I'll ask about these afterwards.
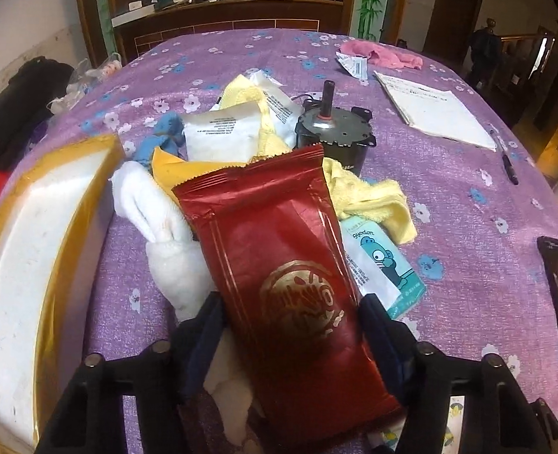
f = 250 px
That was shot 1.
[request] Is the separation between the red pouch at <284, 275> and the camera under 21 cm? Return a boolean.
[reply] true
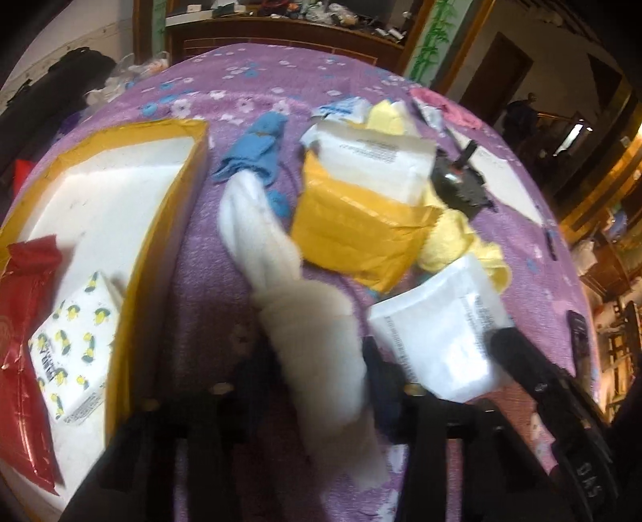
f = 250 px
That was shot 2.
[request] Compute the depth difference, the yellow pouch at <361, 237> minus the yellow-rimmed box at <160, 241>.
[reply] 2.3 cm
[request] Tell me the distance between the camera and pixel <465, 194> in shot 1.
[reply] 21.3 cm
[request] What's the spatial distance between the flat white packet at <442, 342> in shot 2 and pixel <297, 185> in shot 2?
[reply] 14.8 cm
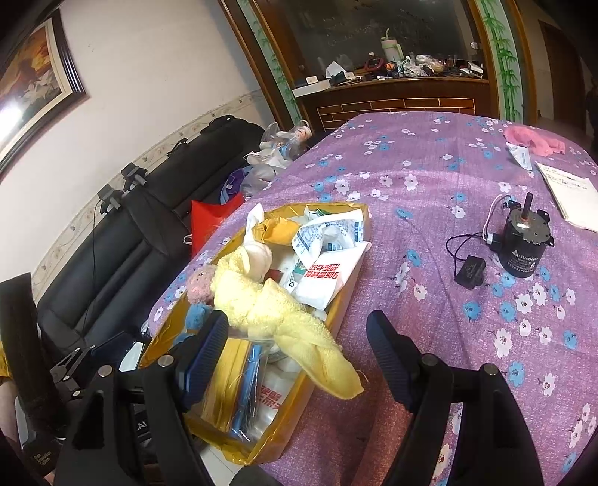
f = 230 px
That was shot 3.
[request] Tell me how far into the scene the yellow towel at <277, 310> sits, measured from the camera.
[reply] 17.6 cm
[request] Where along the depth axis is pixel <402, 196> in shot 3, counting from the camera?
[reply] 31.7 cm
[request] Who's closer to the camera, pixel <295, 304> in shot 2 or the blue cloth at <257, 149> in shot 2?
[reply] pixel <295, 304> in shot 2
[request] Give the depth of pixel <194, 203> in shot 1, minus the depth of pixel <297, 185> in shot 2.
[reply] -6.4 cm
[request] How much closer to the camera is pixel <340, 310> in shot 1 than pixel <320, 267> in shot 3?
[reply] 10.0 cm
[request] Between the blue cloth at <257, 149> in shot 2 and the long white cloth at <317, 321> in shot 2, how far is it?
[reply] 13.2 cm
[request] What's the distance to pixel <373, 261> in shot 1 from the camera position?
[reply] 14.1 cm
